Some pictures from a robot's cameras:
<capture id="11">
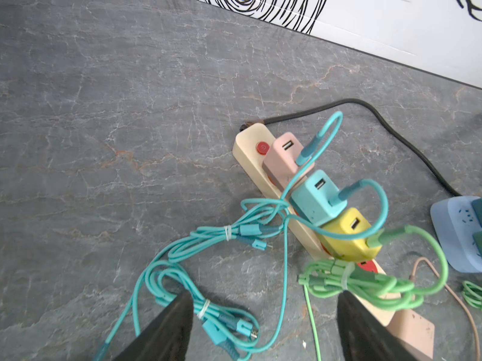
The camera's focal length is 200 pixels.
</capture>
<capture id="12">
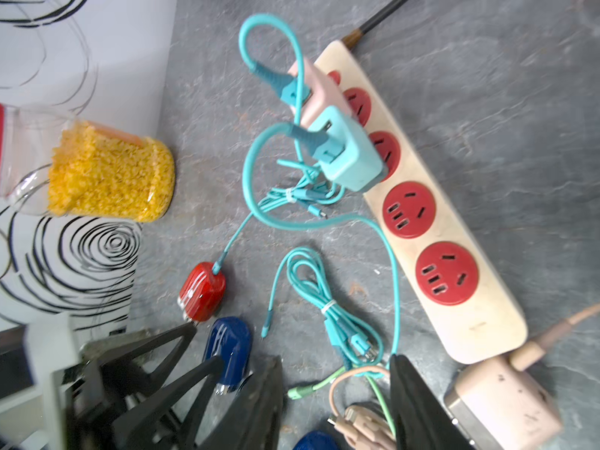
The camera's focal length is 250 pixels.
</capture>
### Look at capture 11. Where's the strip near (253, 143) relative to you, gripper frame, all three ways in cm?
Left: 1.5 cm, then up: 1.8 cm, then forward: 17.2 cm

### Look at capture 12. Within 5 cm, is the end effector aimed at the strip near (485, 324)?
No

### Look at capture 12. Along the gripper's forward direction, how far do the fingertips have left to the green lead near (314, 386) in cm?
Around 8.6 cm

